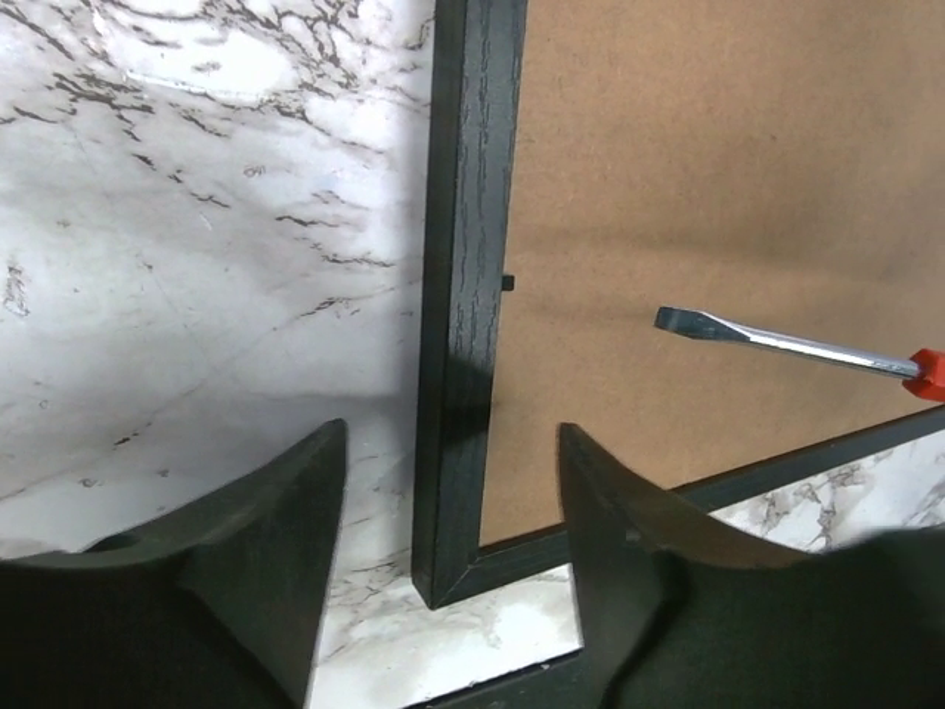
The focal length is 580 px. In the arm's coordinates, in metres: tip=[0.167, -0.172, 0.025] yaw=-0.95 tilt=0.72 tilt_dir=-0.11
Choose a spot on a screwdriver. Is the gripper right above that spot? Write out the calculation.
Screwdriver: at (920, 372)
Spot straight below the gripper: (445, 430)
Error right in the picture: about 0.087 m
Error up in the picture: about 0.022 m
Picture right, in the arm's axes = (cos(yaw), sin(yaw)) = (cos(-0.95), sin(-0.95)) = (0.582, -0.813)
Picture up, in the arm's axes = (-sin(yaw), cos(yaw)) = (0.813, 0.582)
Move = error right * picture right + error up * picture up = 0.087 * (0.582, -0.813) + 0.022 * (0.813, 0.582) = (0.069, -0.058) m
Target = tip + move = (0.167, -0.172) + (0.069, -0.058) = (0.236, -0.230) m
Length of the move = sqrt(0.069^2 + (-0.058)^2) = 0.090 m
Lined up (within 0.02 m)? 0.090 >= 0.02, so no
